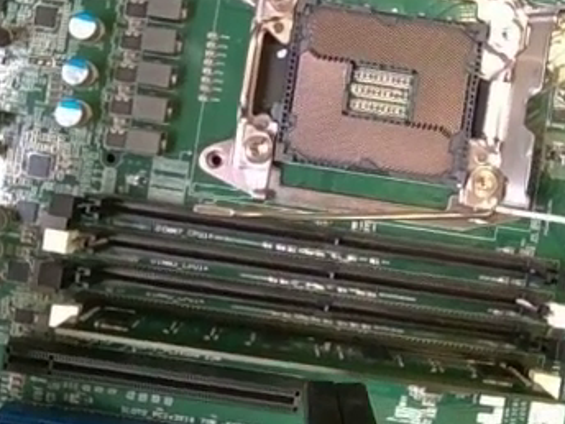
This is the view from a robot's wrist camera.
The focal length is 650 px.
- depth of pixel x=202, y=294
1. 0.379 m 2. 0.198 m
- 2. 0.198 m
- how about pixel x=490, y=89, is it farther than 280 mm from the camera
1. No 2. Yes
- 1. No
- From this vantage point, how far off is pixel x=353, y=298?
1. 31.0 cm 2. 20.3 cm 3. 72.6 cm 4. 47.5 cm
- 2. 20.3 cm
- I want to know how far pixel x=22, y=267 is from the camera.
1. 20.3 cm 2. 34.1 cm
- 1. 20.3 cm
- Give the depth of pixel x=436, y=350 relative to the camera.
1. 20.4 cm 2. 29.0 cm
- 1. 20.4 cm
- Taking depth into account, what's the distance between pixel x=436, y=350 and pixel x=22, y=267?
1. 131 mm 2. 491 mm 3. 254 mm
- 1. 131 mm
